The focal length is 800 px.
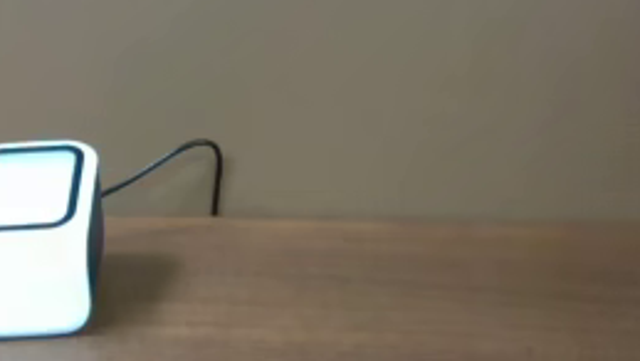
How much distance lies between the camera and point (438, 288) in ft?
1.743

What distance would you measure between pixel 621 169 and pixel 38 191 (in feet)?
1.362

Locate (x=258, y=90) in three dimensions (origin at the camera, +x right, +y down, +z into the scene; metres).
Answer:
(-0.047, -0.067, 0.604)

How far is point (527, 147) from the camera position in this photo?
0.607 metres

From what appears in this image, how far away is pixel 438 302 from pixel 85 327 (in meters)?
0.223

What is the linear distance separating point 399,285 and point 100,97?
10.70 inches

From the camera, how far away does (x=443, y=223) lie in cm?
62.3

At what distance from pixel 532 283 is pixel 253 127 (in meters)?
0.233

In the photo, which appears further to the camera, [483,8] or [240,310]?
[483,8]

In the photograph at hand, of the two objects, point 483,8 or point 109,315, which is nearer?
point 109,315

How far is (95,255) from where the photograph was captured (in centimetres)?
49.5

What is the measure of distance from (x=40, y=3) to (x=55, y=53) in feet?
0.123

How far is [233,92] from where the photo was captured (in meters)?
0.606

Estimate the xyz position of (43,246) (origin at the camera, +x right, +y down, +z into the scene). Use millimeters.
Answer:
(-165, 39, 463)

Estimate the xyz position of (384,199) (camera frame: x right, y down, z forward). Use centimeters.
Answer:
(4.8, 1.5, 63.1)

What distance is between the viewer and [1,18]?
0.596m

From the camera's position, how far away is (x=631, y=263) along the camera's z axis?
560mm

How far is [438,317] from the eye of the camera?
498 mm

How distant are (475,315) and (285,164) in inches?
7.92

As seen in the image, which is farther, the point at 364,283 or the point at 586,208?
the point at 586,208

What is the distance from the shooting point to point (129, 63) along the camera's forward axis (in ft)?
1.979

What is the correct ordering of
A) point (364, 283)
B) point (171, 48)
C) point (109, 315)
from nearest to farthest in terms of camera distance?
1. point (109, 315)
2. point (364, 283)
3. point (171, 48)

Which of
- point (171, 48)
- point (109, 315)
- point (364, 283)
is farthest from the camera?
point (171, 48)
